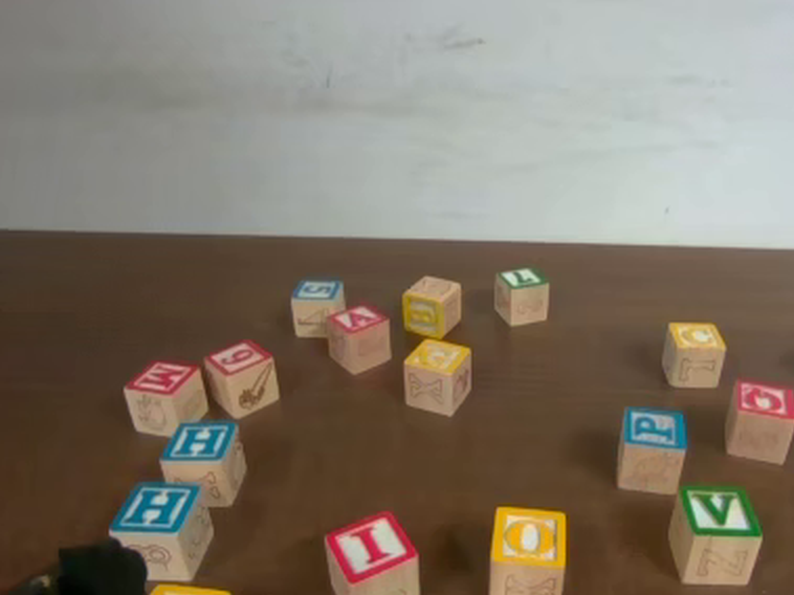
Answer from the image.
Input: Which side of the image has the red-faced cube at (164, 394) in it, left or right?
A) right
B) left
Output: B) left
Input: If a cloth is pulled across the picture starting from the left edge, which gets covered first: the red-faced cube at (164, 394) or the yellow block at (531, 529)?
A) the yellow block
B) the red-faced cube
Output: B) the red-faced cube
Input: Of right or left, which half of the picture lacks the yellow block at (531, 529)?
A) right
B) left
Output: B) left
